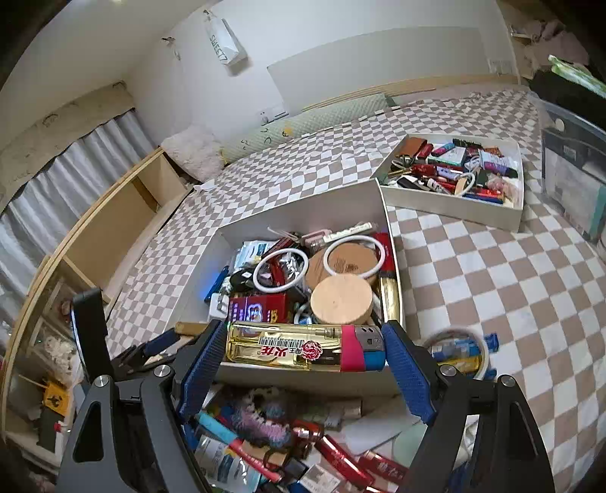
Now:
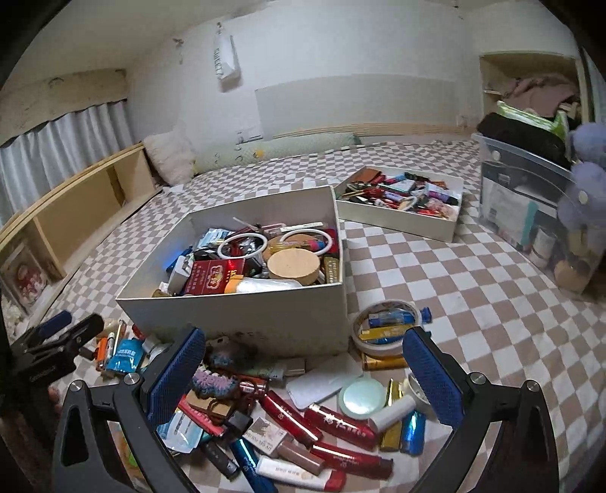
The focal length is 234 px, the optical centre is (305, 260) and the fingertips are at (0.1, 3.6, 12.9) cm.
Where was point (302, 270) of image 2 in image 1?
[352, 309]
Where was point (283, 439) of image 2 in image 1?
[337, 486]
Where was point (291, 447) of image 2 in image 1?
[344, 491]
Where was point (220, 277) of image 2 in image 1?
[260, 318]
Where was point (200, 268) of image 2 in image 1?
[237, 307]
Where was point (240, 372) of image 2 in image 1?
[293, 419]
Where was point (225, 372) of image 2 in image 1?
[278, 422]
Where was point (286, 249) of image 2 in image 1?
[331, 276]
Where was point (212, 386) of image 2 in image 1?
[266, 436]
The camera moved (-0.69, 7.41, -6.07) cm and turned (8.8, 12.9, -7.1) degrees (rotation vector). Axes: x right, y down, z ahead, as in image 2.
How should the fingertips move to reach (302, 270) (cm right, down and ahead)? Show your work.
In image 1: (352, 309)
Lens distortion: small
Without the rotation = (352, 309) rotated by (-8.8, -12.9, 7.1) degrees = (291, 349)
Disparity in y = 349 - 270 = 79 px
Pixels from centre = 349 - 260 = 89 px
Depth = (focal length × move down - pixels from centre × move ahead) / disparity = (234 × 7.41 - 89 × (-6.07)) / 79 = (1733.94 - (-540.23)) / 79 = 2274.17 / 79 = 28.8 cm
Right of the camera = (x - centre x) × depth / focal length = (302 - 305) × 28.8 / 234 = -0.4 cm
Down from the camera = (y - centre y) × depth / focal length = (270 - 260) × 28.8 / 234 = 1.2 cm
Offset = (right, down, depth) - fingertips = (-0.4, 1.2, 28.8) - (0.1, 3.6, 12.9) = (-0.5, -2.4, 15.9) cm
If I closed now, would that point be between the fingertips? no
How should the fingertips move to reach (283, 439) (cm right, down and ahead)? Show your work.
In image 1: (337, 486)
Lens distortion: too large to triangulate
Depth ≈ 17.1 cm
Right of the camera ≈ -2.0 cm
Down from the camera ≈ 16.6 cm
Offset = (right, down, depth) - fingertips = (-2.0, 16.6, 17.1) - (0.1, 3.6, 12.9) = (-2.1, 13.0, 4.2) cm
If I closed now, would that point be between the fingertips? no
